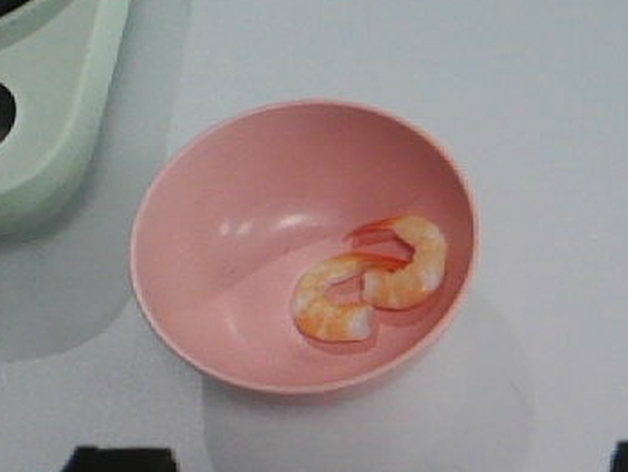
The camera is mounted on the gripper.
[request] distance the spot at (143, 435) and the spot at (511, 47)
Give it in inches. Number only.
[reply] 10.5
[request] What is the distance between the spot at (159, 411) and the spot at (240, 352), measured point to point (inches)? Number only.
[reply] 1.7
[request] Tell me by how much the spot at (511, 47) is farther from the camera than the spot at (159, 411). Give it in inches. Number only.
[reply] 3.7
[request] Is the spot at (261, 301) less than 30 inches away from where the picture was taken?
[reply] Yes
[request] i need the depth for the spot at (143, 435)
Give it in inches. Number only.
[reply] 14.3
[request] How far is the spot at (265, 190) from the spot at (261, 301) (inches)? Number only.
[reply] 1.9
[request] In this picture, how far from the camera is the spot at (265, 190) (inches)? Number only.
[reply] 15.3
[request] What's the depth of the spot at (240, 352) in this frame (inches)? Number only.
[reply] 14.3
